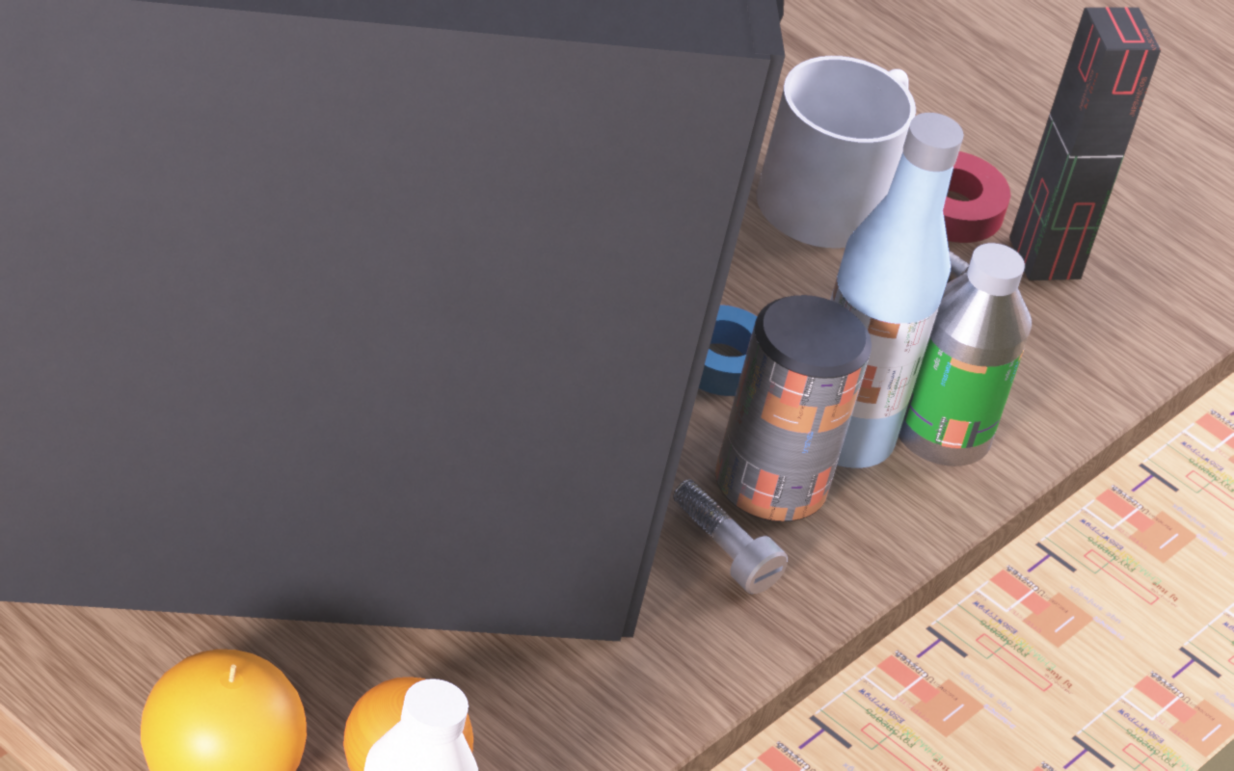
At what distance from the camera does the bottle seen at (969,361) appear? 2.12 m.
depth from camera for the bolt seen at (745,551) 2.06 m.
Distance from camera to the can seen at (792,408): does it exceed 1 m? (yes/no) Yes.
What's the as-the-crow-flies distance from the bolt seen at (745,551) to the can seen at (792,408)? 0.08 m.
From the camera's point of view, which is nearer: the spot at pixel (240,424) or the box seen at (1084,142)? The spot at pixel (240,424).
